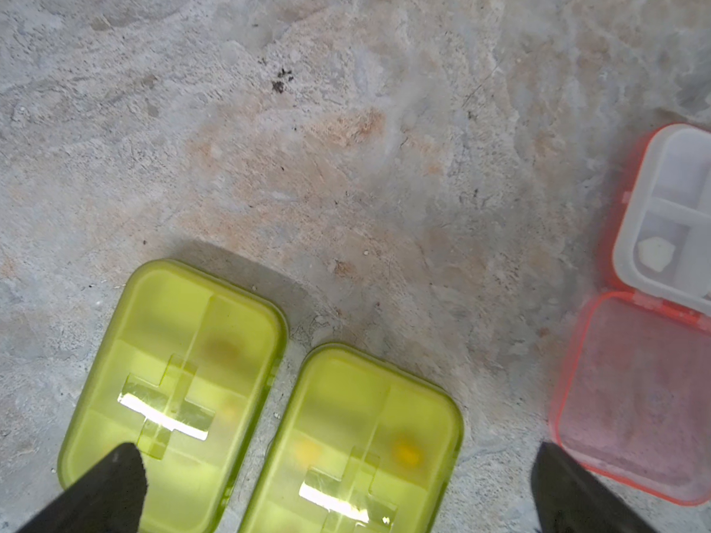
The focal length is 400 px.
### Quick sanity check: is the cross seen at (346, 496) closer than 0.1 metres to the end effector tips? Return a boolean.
True

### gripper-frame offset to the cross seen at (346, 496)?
Right by 0.005 metres, down by 0.070 metres, forward by 0.036 metres

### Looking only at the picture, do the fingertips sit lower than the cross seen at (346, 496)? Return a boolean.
False

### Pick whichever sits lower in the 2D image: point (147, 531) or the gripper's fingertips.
Point (147, 531)

